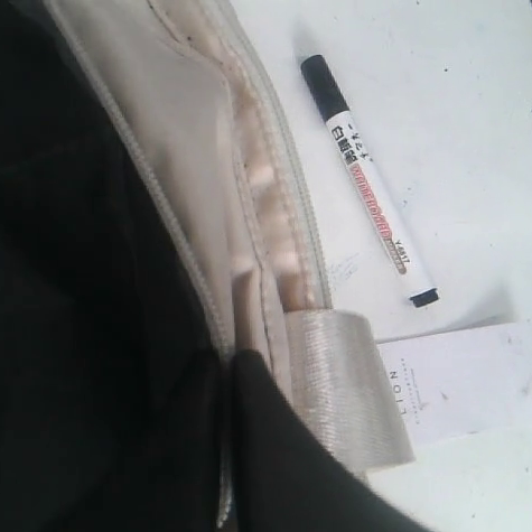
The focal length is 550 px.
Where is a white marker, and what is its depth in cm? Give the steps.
Pixel: (367, 178)
Opposite edges: (308, 57), (427, 304)
Size in pixels = √((427 − 308)² + (304 − 57)²) = 274 px
Actual size ≈ 13.5 cm
Distance = focal length × actual size ÷ size in pixels = 550 × 13.5 ÷ 274 = 27.1 cm
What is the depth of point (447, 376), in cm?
26.2
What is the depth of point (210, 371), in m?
0.10
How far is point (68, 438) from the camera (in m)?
0.19
